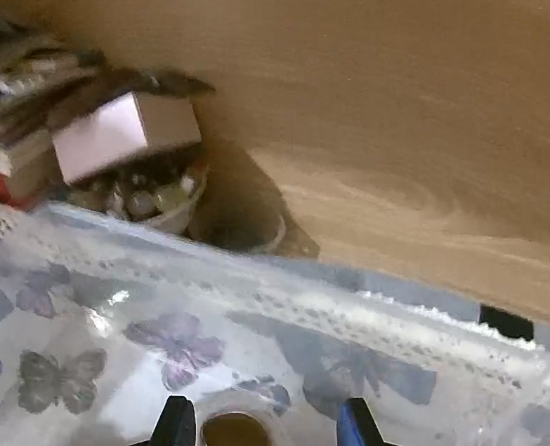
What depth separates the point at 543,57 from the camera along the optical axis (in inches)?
7.77

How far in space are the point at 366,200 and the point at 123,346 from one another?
181mm

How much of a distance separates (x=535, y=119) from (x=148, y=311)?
25.6 centimetres

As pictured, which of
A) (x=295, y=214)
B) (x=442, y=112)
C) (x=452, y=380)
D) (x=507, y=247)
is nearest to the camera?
(x=452, y=380)

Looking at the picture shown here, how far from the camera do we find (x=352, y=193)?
11.48 inches

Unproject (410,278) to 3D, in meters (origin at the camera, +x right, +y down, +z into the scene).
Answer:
(0.100, 0.038, 0.308)

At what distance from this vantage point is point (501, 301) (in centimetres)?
28.6

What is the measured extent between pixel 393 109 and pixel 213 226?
0.152 meters

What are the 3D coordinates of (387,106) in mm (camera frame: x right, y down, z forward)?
(67, -73, 252)

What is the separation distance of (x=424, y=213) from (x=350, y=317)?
0.301 feet

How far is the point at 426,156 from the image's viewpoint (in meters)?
0.259

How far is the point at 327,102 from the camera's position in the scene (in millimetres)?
265

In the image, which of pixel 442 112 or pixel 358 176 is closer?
pixel 442 112

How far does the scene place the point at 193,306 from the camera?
24.9cm

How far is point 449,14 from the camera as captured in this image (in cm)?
20.8

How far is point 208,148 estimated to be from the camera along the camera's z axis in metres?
0.312

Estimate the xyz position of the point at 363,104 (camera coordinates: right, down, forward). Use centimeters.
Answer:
(5.4, -7.4, 25.7)

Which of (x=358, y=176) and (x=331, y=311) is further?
(x=358, y=176)

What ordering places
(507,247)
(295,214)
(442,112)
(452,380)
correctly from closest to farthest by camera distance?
(452,380) → (442,112) → (507,247) → (295,214)

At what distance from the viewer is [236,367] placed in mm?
217

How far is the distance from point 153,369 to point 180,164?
0.136 metres

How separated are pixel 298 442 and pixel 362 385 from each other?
0.156 feet

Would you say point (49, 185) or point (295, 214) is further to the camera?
point (295, 214)
